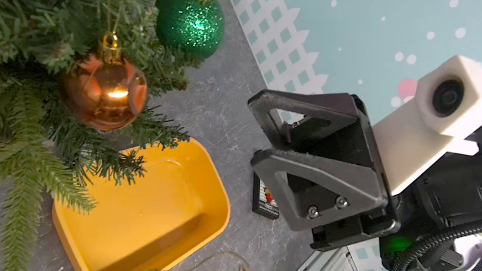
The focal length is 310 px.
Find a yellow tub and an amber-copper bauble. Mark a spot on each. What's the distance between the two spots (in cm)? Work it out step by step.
Yellow tub: at (152, 219), depth ≈ 49.4 cm
Amber-copper bauble: at (107, 88), depth ≈ 17.1 cm
Difference across the image ≈ 14.9 cm
Depth difference = 49.4 - 17.1 = 32.3 cm
Total distance = sqrt(difference across the image^2 + depth difference^2) = sqrt(14.9^2 + 32.3^2) = 35.6 cm
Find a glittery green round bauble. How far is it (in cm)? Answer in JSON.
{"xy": [189, 19], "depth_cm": 22.8}
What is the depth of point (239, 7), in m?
0.931
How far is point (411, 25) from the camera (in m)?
0.671
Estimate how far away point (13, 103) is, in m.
0.236
